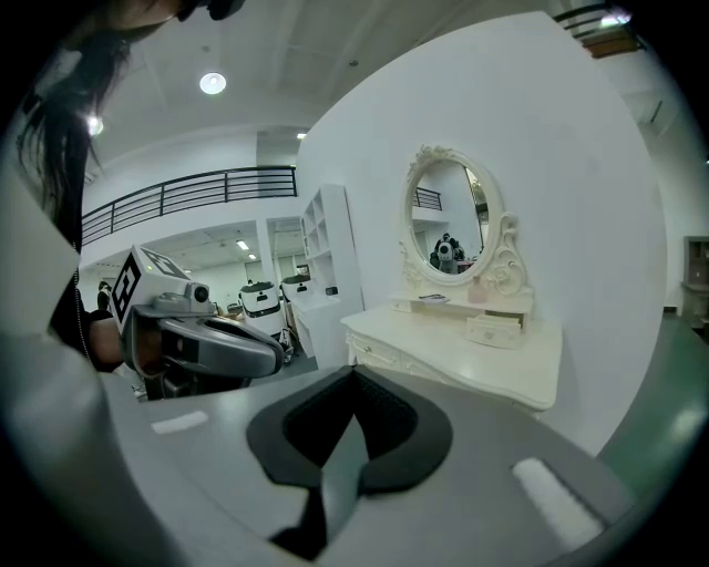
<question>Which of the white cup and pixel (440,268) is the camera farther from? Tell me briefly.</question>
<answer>I can't answer that: there isn't a white cup in the photo.</answer>
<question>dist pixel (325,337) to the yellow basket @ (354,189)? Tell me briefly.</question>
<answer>I can't find the yellow basket in this picture.</answer>
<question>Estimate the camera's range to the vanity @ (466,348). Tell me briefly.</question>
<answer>Roughly 1.5 ft.</answer>
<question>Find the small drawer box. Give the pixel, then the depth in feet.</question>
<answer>(494,329), 1.3 ft</answer>
